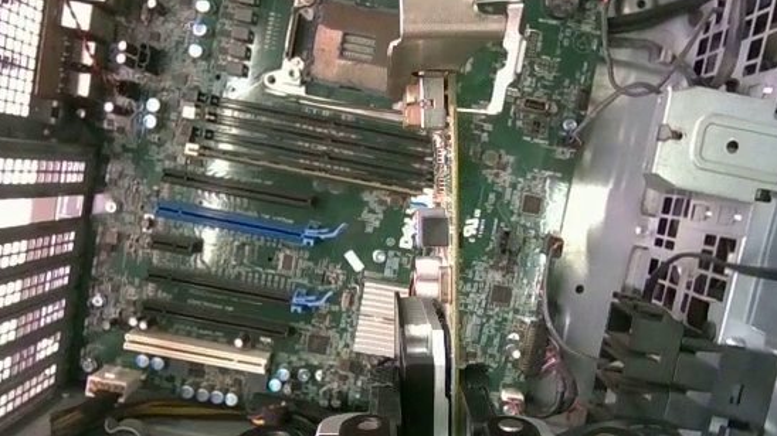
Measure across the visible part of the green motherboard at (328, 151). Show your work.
Real size ~ 28.2 cm
Edge pixels: (107, 114), (567, 191)
Size in the image = sqrt((567 - 107)**2 + (191 - 114)**2) = 466 px
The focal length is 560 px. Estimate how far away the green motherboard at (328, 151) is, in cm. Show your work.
Depth = focal length * real size / size in the image = 560 * 28.2 / 466 = 33.9 cm
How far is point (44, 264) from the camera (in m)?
0.300
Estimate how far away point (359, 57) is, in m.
0.331
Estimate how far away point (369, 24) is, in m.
0.330
